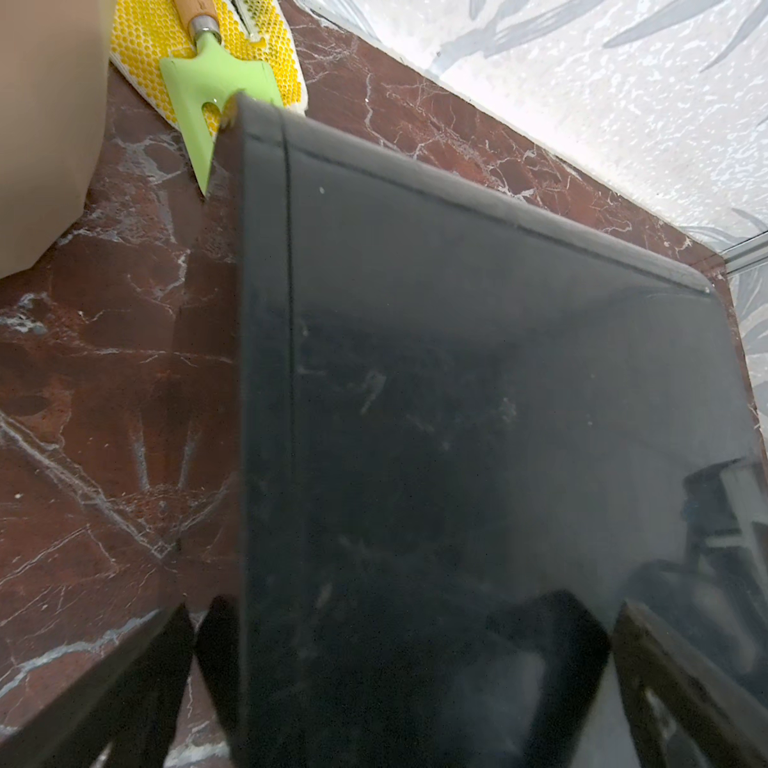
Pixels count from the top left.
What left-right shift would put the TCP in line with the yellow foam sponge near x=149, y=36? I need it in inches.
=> Around 5.9 in left.
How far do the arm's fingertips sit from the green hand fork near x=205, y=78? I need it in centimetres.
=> Distance is 30.7 cm.
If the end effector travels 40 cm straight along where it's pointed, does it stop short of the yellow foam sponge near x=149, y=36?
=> no
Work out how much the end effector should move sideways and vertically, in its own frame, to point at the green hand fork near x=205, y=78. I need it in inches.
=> You'd move 4.7 in left and 4.9 in up.
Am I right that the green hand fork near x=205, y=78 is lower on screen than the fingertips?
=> No.
